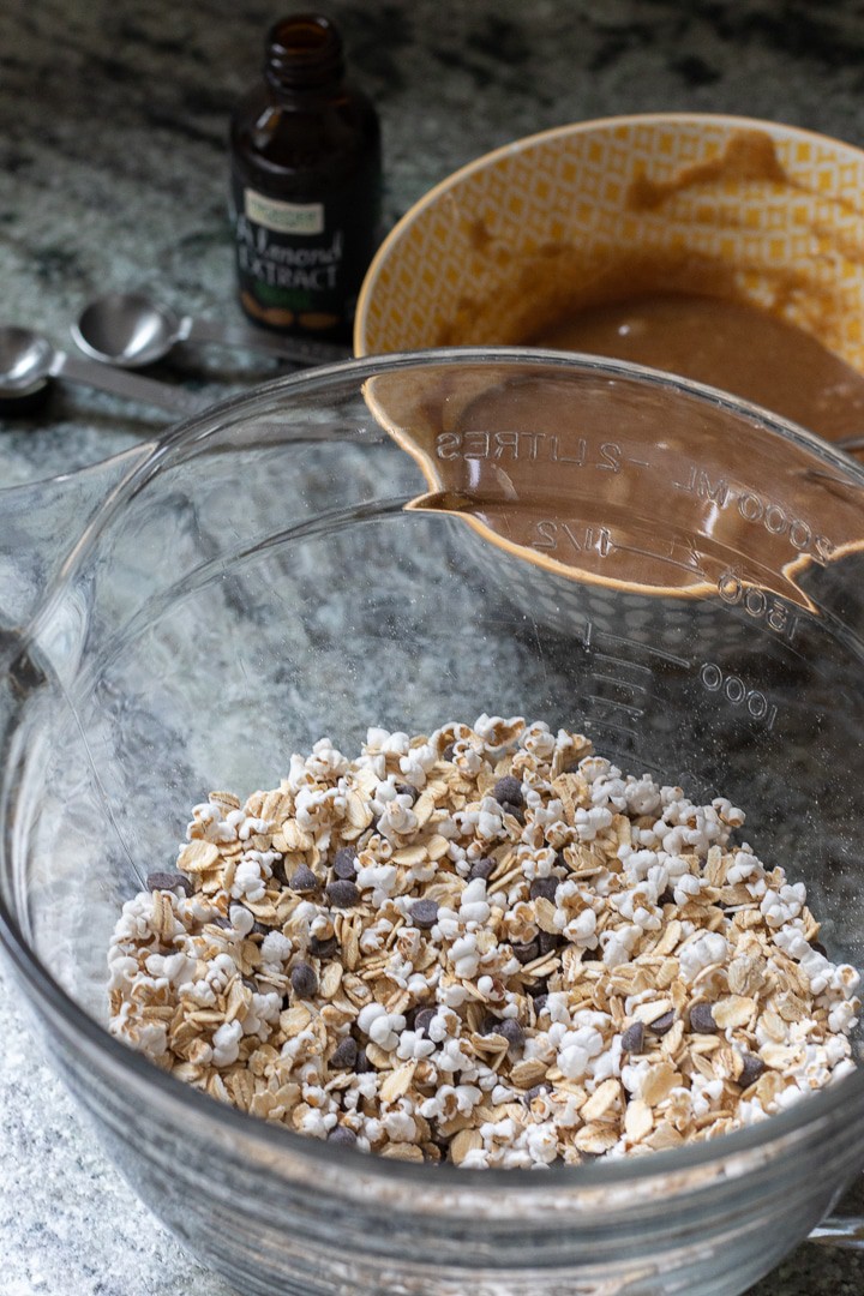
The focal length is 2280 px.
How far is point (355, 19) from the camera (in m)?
0.83
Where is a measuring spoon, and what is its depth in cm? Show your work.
Position in the image: (163, 329)
Opposite edges: (76, 324), (349, 353)
Size in pixels = √((349 − 76)² + (353 − 324)²) = 275 px
True size ≈ 9.0 cm
Depth = focal length × true size ÷ size in pixels = 2280 × 9.0 ÷ 275 = 74.6 cm
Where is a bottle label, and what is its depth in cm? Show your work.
Position in the image: (304, 258)
Opposite edges: (291, 203), (321, 335)
Size in pixels = √((321 − 291)² + (335 − 203)²) = 135 px
True size ≈ 4.3 cm
Depth = focal length × true size ÷ size in pixels = 2280 × 4.3 ÷ 135 = 72.6 cm
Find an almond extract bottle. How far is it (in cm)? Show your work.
Position in the image: (304, 184)
Opposite edges: (304, 335), (306, 13)
Size in pixels = √((306 − 304)² + (335 − 13)²) = 322 px
True size ≈ 9.9 cm
Depth = focal length × true size ÷ size in pixels = 2280 × 9.9 ÷ 322 = 70.1 cm
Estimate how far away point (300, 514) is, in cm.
61.2
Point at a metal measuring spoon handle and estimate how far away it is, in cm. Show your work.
Position in the image: (125, 384)
Opposite edges: (53, 361), (202, 408)
Size in pixels = √((202 − 53)² + (408 − 361)²) = 156 px
True size ≈ 5.0 cm
Depth = focal length × true size ÷ size in pixels = 2280 × 5.0 ÷ 156 = 73.1 cm
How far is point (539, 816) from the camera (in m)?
0.60
